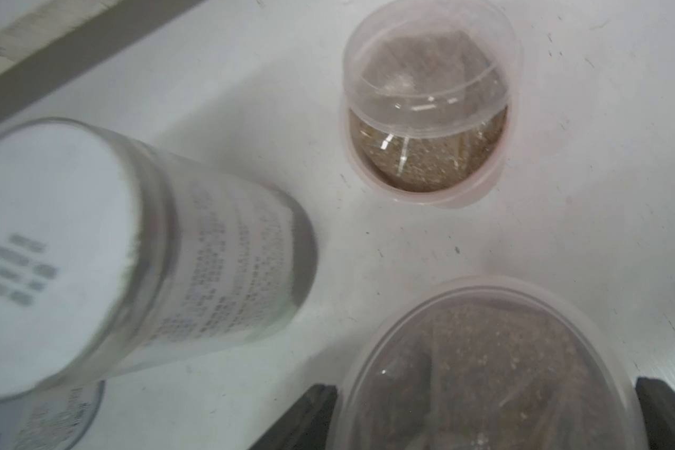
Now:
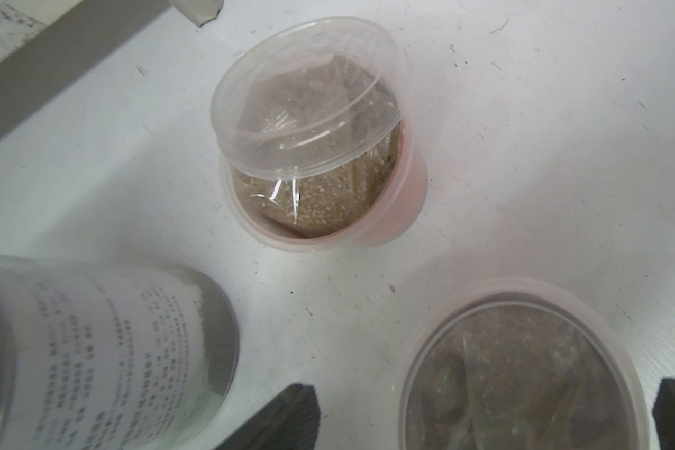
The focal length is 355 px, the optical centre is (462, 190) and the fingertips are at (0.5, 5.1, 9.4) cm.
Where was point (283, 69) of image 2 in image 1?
[409, 32]
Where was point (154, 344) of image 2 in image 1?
[261, 250]
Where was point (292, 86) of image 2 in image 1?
[416, 51]
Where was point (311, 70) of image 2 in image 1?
[435, 39]
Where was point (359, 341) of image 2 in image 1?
[421, 289]
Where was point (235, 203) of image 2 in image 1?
[349, 145]
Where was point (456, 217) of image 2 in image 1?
[526, 199]
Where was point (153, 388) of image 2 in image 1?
[257, 287]
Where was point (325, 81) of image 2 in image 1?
[446, 54]
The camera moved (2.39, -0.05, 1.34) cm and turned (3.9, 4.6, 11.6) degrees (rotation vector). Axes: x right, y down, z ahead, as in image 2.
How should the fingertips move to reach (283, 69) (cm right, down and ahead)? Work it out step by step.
Match in image 1: (409, 32)
Lens distortion: small
Without the rotation = (409, 32) rotated by (-3.9, -4.6, -11.6) degrees = (353, 74)
Shift in x = 353 - 283 = 70 px
Pixels from centre = 353 - 462 = -109 px
Depth = (focal length × move right - pixels from centre × move ahead) / shift = (355 × 2.39 - (-109) × 1.34) / 70 = (848.45 - (-146.06)) / 70 = 994.51 / 70 = 14.2 cm
Right of the camera ≈ -7.2 cm
Down from the camera ≈ -4.6 cm
Offset = (right, down, depth) - fingertips = (-7.2, -4.6, 14.2) - (0.5, 5.1, 9.4) = (-7.7, -9.7, 4.8) cm
Would closing now pinch that exact spot? no
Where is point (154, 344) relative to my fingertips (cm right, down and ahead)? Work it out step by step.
Match in image 1: (261, 250)
Lens distortion: small
Without the rotation = (261, 250) rotated by (-3.9, -4.6, -11.6) degrees = (238, 324)
Shift in x = 238 - 154 = 84 px
Pixels from centre = 238 - 462 = -224 px
Depth = (focal length × move right - pixels from centre × move ahead) / shift = (355 × 2.39 - (-224) × 1.34) / 84 = (848.45 - (-300.16)) / 84 = 1148.61 / 84 = 13.7 cm
Right of the camera ≈ -12.0 cm
Down from the camera ≈ 5.5 cm
Offset = (right, down, depth) - fingertips = (-12.0, 5.5, 13.7) - (0.5, 5.1, 9.4) = (-12.5, 0.4, 4.3) cm
Would closing now pinch that exact spot? no
